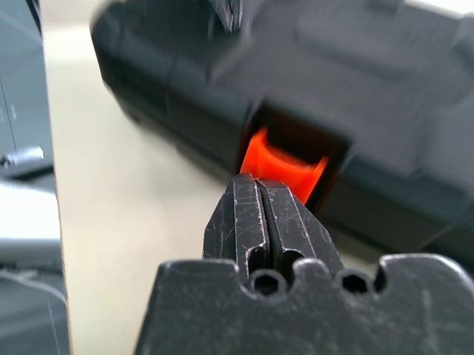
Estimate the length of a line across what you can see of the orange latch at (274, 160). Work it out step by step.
True size ≈ 2.7 cm
Edge pixels: (248, 147), (317, 181)
Size in the image = sqrt((317 - 248)^2 + (181 - 147)^2) = 77 px
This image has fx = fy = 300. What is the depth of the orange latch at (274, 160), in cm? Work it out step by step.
Depth = focal length * true size / size in the image = 300 * 2.7 / 77 = 10.5 cm
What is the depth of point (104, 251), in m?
0.13
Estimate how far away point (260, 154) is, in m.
0.10
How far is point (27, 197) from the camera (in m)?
0.33
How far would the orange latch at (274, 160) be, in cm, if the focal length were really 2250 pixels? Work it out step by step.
Depth = focal length * true size / size in the image = 2250 * 2.7 / 77 = 78.9 cm
